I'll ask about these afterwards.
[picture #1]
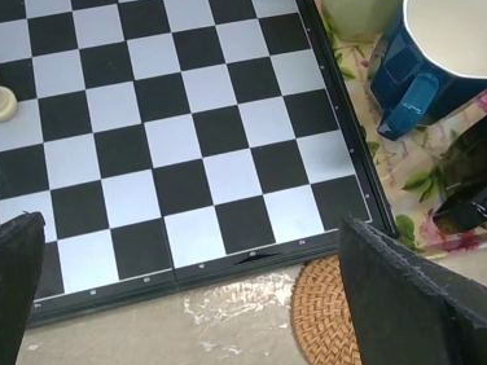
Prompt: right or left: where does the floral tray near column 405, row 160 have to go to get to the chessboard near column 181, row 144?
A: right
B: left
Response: B

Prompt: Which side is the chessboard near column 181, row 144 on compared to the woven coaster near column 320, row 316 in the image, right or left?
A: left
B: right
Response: A

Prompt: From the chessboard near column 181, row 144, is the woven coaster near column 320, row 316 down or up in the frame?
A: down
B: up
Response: A

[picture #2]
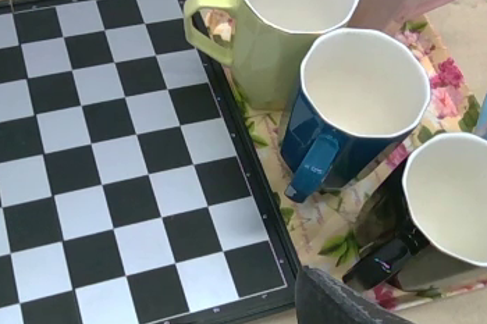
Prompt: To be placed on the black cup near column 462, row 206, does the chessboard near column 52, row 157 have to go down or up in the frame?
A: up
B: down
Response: B

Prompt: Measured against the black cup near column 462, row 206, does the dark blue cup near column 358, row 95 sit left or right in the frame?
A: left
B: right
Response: A

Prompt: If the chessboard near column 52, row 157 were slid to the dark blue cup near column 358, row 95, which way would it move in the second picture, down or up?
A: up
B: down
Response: A

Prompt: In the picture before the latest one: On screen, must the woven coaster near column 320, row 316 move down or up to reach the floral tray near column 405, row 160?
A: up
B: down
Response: A

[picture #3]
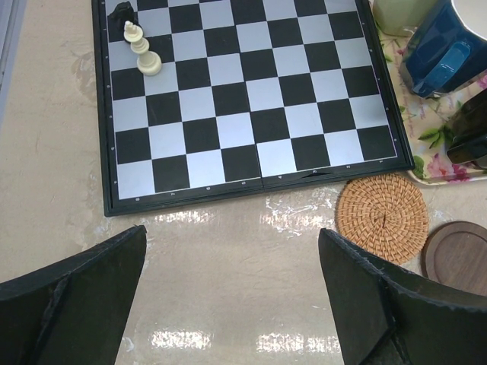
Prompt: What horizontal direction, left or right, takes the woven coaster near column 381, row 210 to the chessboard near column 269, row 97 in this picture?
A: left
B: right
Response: A

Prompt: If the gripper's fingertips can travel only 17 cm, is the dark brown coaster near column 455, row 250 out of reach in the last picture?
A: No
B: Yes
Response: B

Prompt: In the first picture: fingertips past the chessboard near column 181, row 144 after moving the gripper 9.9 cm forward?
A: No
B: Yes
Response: A

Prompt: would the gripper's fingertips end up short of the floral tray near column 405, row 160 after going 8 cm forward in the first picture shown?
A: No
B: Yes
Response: B

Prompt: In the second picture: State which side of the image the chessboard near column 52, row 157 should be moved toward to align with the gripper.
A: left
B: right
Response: B

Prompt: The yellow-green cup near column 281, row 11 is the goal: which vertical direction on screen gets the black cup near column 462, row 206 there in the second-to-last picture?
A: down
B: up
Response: B

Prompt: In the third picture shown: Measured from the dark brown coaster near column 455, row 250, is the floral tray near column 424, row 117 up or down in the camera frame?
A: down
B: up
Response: B

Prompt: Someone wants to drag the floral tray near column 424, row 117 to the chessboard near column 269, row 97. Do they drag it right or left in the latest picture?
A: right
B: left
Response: B

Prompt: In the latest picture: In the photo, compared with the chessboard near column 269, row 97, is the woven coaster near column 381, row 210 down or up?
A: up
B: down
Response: B

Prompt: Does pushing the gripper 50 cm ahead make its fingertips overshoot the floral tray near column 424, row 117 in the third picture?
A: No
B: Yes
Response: B

